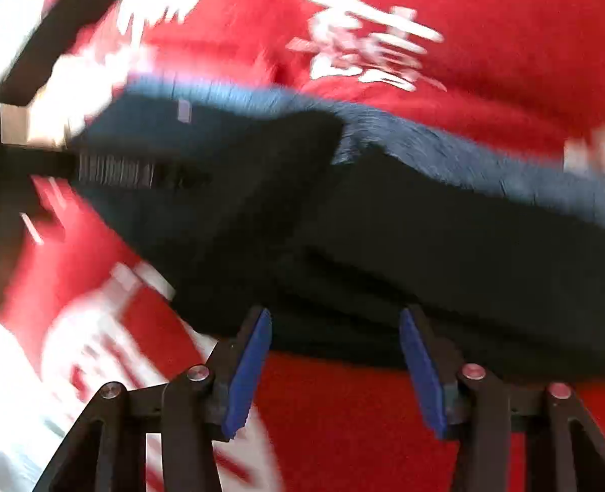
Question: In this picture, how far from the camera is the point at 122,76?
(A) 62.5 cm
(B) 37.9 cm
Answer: B

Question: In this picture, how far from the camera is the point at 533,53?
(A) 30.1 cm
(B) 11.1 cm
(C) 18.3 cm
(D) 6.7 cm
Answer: C

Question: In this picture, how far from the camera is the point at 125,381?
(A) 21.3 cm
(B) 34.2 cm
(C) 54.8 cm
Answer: A

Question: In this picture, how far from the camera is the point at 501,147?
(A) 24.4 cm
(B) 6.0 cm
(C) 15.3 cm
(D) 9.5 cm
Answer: A

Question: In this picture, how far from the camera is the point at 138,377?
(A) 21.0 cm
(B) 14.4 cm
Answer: A

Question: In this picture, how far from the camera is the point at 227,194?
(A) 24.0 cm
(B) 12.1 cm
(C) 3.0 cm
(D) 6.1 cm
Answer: A

